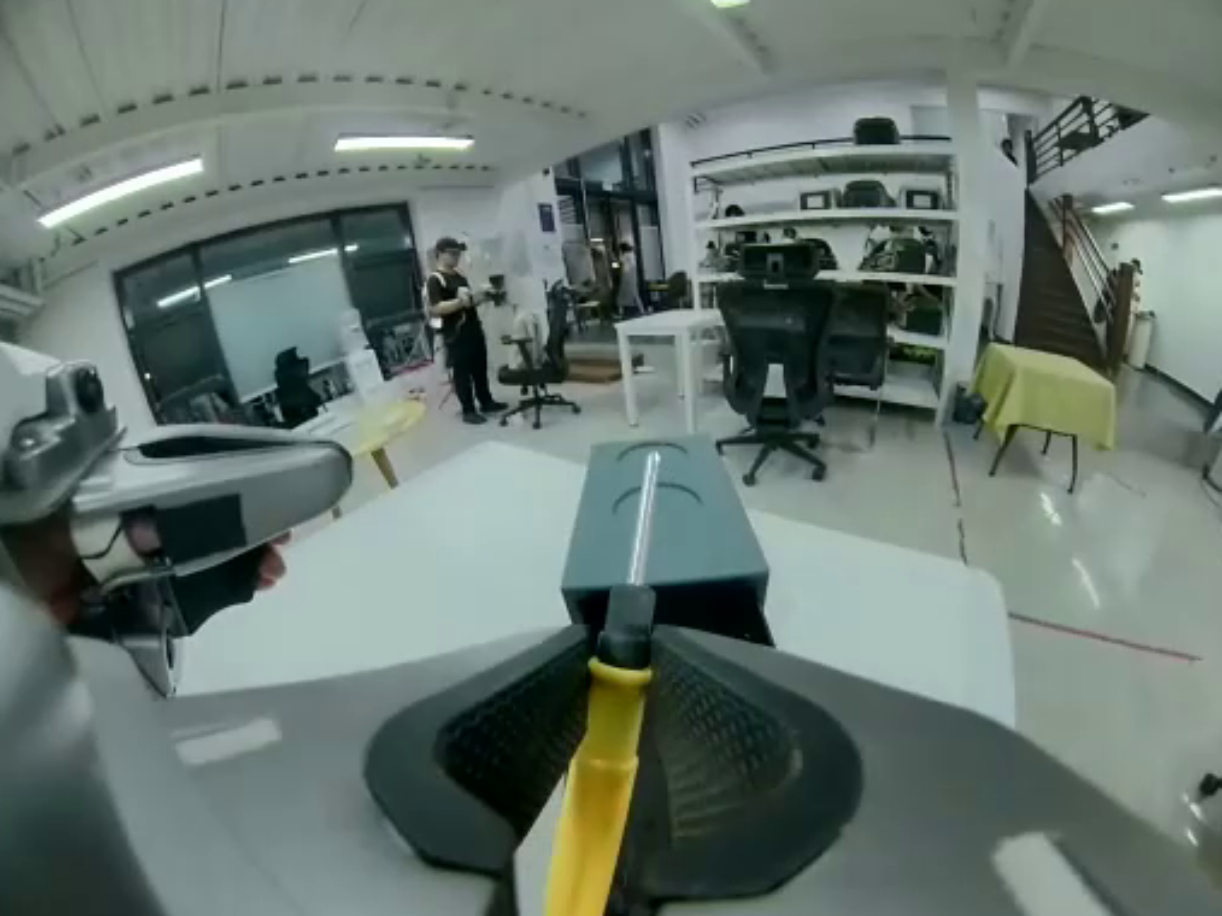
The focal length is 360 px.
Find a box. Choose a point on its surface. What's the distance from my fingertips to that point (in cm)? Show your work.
Where the fingertips would meet: pixel (604, 626), depth ≈ 10.7 cm
Box: pixel (666, 541), depth ≈ 28.1 cm
Forward = object depth − fingertip depth = 28.1 − 10.7 = 17.4 cm
Right of the fingertips ≈ 3.8 cm
Down from the fingertips ≈ 1.4 cm
Total distance = √(forward² + right² + down²) = √(17.4² + 3.8² + 1.4²) = 17.9 cm
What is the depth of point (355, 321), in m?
3.265
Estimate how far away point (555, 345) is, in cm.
289.3
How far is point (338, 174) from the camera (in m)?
2.762
